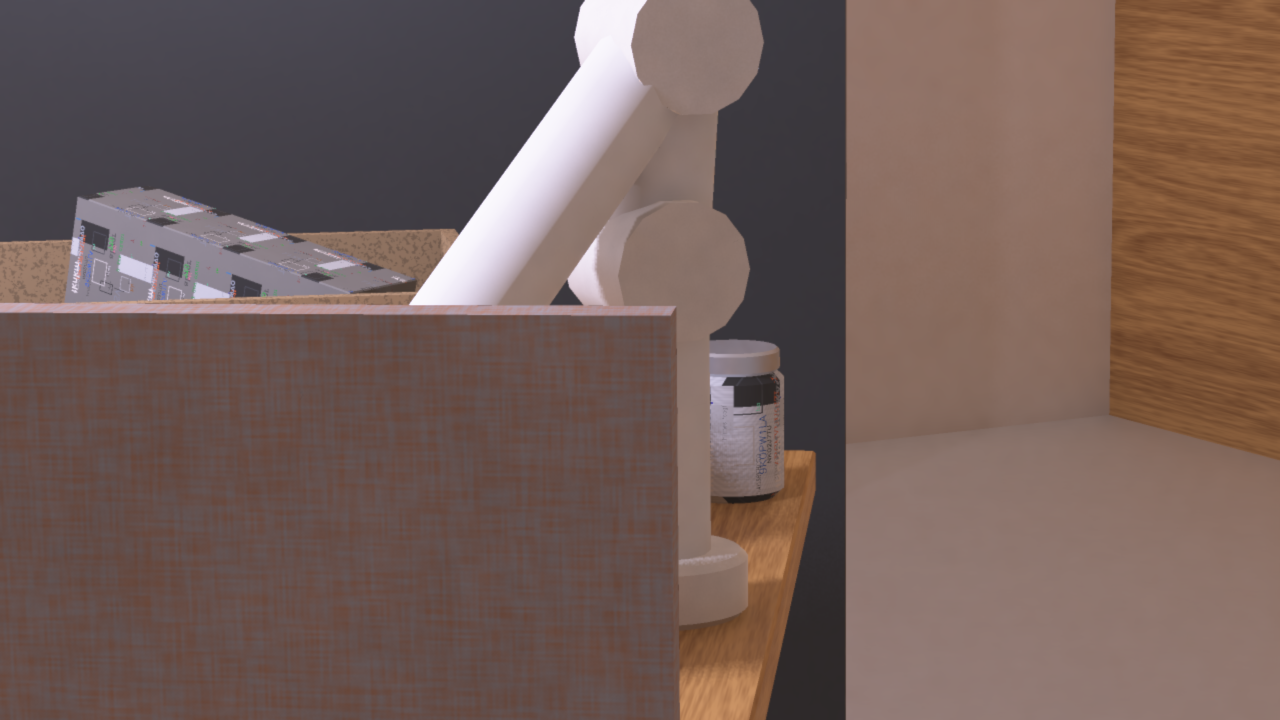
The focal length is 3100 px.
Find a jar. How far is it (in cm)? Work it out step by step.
Location: (746, 421)
Edge pixels: (747, 340), (747, 502)
Size in pixels = 502 - 340 = 162 px
Physical size: about 10.5 cm
Distance from the camera = focal length * physical size / size in pixels = 3100 * 10.5 / 162 = 200.9 cm
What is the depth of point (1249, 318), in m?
5.884
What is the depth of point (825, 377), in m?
2.477
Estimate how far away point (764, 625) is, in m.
1.688
